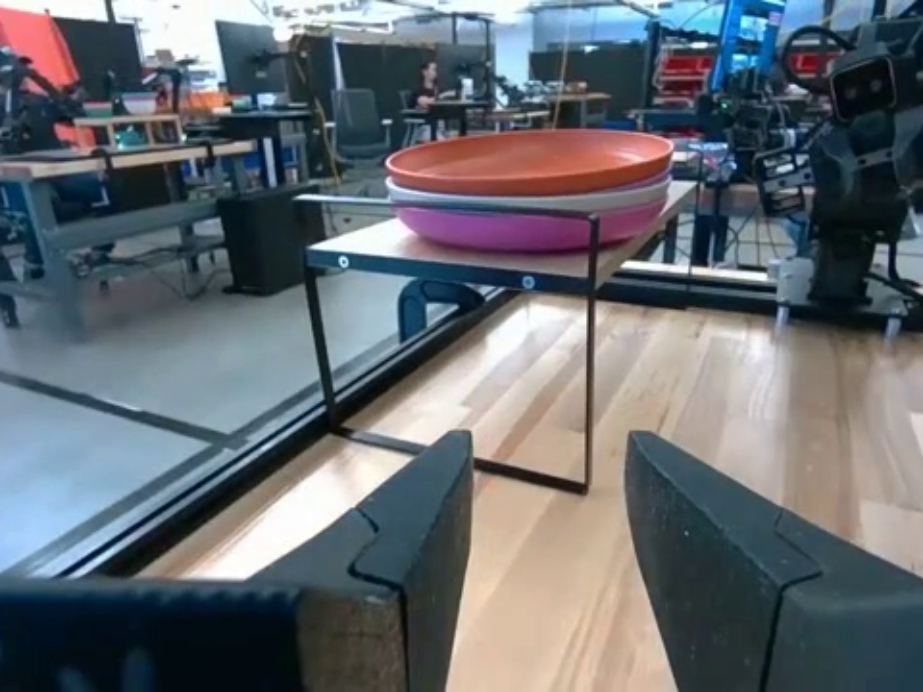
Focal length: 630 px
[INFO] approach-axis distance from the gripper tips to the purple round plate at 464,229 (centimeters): 27
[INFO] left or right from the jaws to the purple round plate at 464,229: left
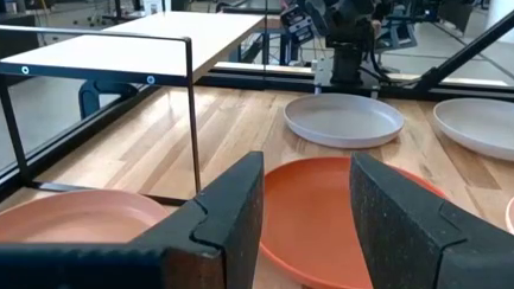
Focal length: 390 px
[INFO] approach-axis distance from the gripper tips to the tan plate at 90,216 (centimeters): 22
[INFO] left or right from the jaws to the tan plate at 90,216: left
